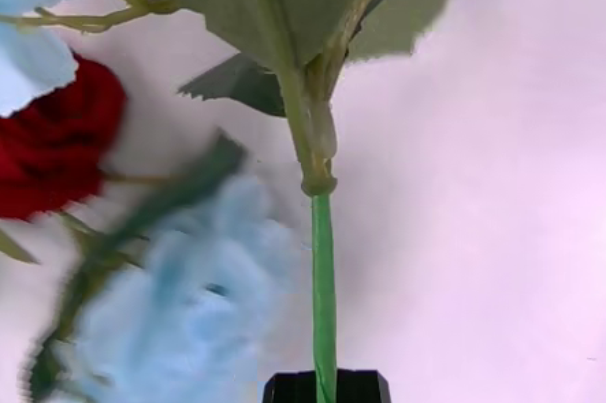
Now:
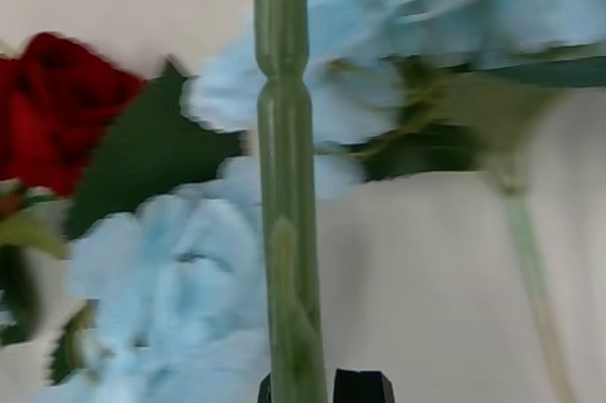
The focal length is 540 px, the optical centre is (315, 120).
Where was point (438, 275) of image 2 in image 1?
[438, 284]
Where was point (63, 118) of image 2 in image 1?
[32, 138]
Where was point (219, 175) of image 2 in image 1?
[217, 192]
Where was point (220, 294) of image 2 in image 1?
[231, 320]
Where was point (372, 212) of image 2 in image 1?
[376, 225]
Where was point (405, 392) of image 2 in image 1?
[394, 377]
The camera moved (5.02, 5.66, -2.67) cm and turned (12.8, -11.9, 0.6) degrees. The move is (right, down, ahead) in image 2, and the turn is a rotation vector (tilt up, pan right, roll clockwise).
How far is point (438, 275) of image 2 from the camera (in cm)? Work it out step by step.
In image 1: (438, 284)
Lens distortion: small
With the camera's turn undone = (438, 284) rotated by (-12.8, 11.9, -0.6) degrees = (588, 446)
Parallax in y = 446 - 275 = 171 px
Pixels from centre = 446 - 120 = 326 px
Depth = (focal length · move down - pixels from centre · move ahead) / parallax = (540 · 5.66 - 326 · (-2.67)) / 171 = (3056.4 - (-870.42)) / 171 = 3926.82 / 171 = 23.0 cm
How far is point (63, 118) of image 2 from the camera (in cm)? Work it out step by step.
In image 1: (32, 138)
Lens distortion: small
With the camera's turn undone = (32, 138) rotated by (-12.8, 11.9, -0.6) degrees = (157, 258)
Parallax in y = 258 - 118 = 140 px
Pixels from centre = 258 - 120 = 138 px
Depth = (focal length · move down - pixels from centre · move ahead) / parallax = (540 · 5.66 - 138 · (-2.67)) / 140 = (3056.4 - (-368.46)) / 140 = 3424.86 / 140 = 24.5 cm
